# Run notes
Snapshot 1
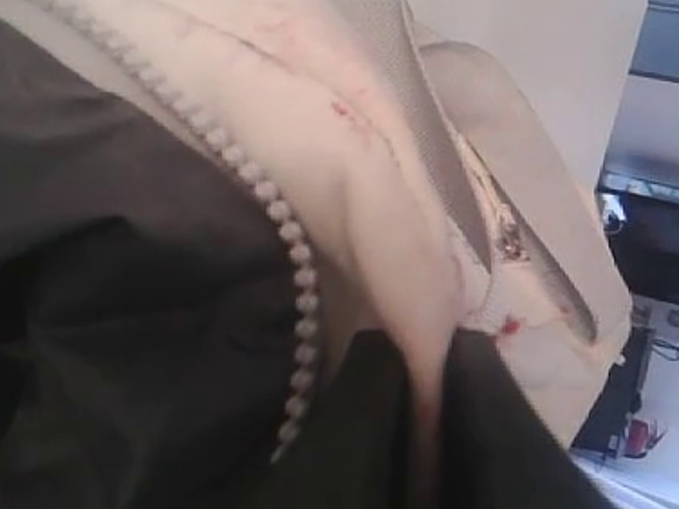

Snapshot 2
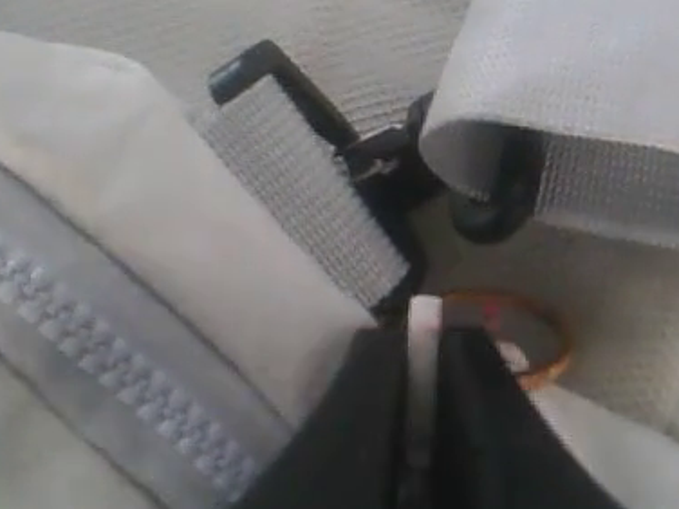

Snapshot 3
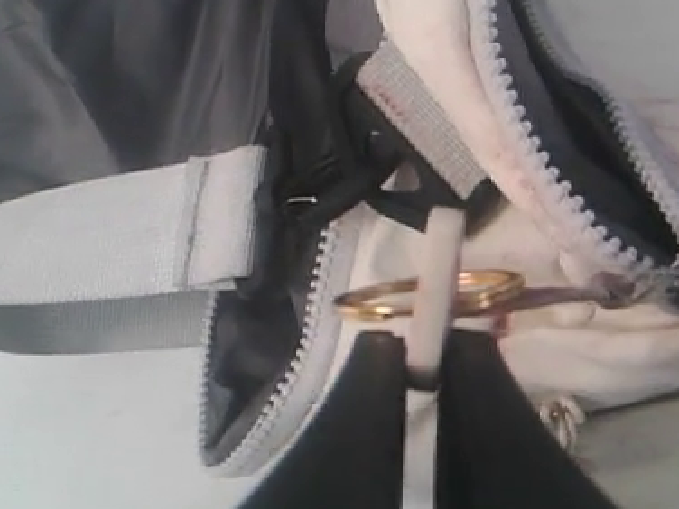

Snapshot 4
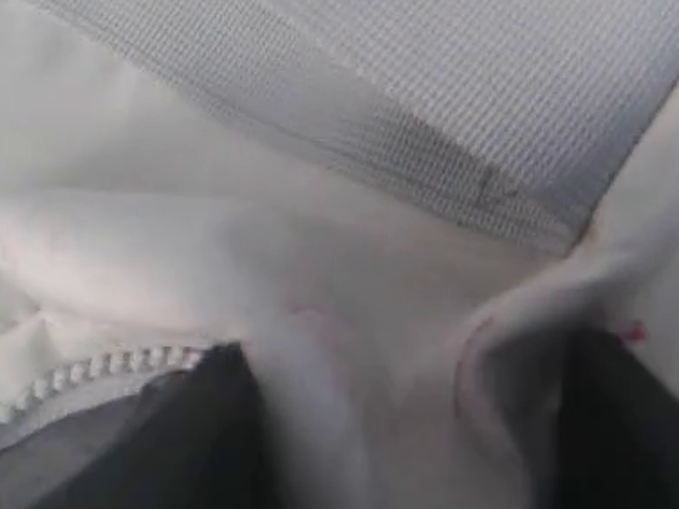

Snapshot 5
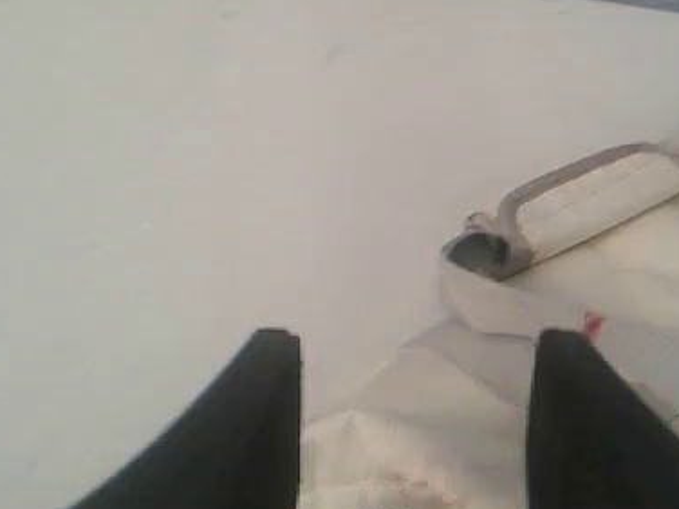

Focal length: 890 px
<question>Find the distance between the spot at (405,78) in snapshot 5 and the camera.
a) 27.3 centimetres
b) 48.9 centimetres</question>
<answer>b</answer>
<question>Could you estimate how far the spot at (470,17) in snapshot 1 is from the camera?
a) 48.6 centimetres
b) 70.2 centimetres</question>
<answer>a</answer>
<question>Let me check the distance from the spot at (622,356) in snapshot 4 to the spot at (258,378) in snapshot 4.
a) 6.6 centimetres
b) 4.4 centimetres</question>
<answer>b</answer>
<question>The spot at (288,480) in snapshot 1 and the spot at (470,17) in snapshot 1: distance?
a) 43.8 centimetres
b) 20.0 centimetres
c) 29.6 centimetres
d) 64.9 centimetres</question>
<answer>a</answer>
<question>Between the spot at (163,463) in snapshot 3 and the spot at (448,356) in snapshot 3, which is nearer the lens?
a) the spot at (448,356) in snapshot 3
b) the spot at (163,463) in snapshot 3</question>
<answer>a</answer>
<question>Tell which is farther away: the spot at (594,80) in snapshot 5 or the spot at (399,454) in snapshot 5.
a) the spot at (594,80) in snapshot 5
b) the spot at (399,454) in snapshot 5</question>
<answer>a</answer>
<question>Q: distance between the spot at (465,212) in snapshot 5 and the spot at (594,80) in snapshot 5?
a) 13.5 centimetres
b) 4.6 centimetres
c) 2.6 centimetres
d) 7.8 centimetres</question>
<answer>a</answer>
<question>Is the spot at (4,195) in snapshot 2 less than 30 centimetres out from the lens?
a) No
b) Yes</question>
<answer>b</answer>
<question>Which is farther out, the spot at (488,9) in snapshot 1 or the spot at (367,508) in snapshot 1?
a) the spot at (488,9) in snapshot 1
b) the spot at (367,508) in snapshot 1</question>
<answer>a</answer>
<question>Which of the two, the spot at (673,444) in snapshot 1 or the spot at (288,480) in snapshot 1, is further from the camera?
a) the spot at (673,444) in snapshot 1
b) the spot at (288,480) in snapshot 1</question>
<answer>a</answer>
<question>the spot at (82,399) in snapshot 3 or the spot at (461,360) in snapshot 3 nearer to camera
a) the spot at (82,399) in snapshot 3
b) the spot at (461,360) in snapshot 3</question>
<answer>b</answer>
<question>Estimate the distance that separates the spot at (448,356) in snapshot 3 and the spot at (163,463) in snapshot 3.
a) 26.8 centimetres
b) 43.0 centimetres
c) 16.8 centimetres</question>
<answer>a</answer>
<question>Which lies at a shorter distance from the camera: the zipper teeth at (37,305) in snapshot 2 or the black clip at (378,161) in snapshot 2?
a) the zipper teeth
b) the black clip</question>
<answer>a</answer>
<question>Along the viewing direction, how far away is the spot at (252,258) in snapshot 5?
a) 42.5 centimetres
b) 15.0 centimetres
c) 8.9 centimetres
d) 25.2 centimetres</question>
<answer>a</answer>
